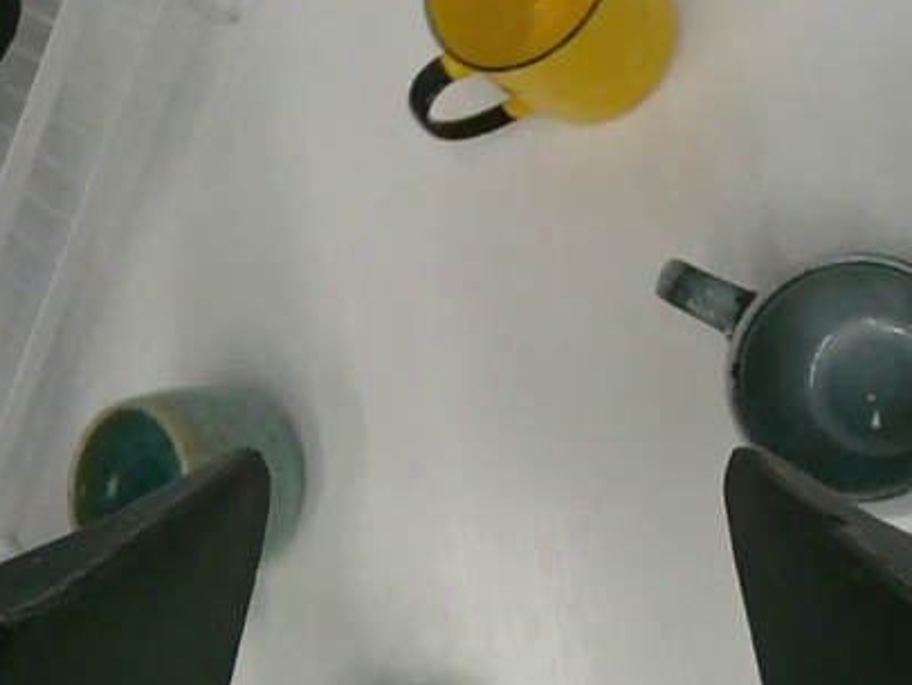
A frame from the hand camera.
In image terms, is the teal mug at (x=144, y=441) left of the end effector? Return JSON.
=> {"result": true}
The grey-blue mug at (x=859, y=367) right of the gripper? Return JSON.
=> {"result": true}
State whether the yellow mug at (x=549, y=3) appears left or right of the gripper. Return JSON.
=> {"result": "right"}
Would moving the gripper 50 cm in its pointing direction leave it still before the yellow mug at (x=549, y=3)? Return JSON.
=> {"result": false}
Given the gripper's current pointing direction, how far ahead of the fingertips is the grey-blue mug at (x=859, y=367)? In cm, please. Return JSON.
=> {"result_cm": 13.8}
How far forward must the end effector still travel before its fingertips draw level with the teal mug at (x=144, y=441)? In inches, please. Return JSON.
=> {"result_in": 7.3}
